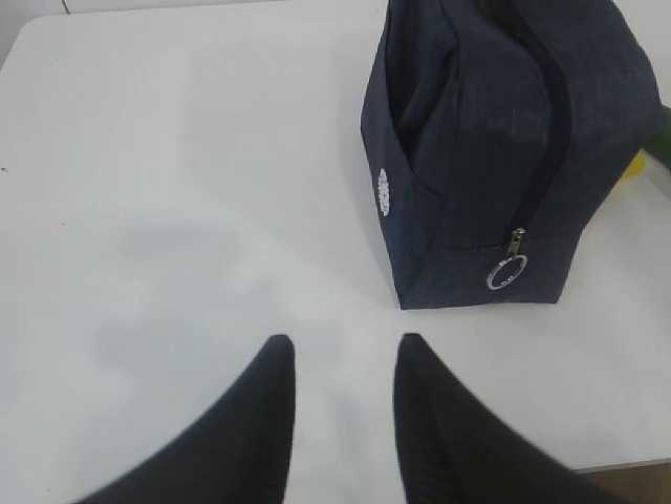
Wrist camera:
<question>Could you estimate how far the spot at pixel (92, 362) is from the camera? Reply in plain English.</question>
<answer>Depth: 35.3cm.</answer>
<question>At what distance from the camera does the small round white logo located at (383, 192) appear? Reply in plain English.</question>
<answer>Depth: 37.8cm.</answer>
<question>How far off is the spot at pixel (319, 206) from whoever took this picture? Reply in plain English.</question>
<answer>It's roughly 43.6cm from the lens.</answer>
